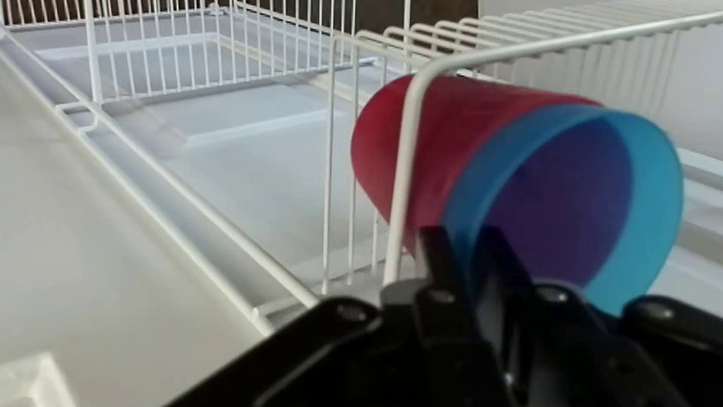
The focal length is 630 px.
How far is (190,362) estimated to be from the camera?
0.811 feet

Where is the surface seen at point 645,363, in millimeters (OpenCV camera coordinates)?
(44, 25, 100)

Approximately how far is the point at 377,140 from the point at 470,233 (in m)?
0.077

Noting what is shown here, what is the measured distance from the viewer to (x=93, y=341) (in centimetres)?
26.0

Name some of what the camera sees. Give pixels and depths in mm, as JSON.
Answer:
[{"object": "pink-red cup", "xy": [466, 126], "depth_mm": 187}, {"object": "blue cup", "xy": [643, 225], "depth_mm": 200}]

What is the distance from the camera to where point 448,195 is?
0.178 metres

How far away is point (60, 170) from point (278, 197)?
0.147 m

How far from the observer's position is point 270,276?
295 mm

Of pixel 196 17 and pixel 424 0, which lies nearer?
pixel 196 17

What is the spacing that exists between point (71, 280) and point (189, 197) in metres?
0.072

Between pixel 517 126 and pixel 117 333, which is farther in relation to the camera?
pixel 117 333

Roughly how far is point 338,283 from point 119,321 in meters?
0.100

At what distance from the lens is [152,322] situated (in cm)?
26.9

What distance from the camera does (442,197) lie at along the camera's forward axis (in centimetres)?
18.0

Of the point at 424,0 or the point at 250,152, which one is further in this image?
the point at 424,0

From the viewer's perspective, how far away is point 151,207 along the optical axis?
0.355m

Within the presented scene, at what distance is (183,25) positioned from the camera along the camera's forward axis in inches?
31.85

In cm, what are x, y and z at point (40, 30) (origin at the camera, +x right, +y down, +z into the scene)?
(-39.1, -21.0, 75.8)
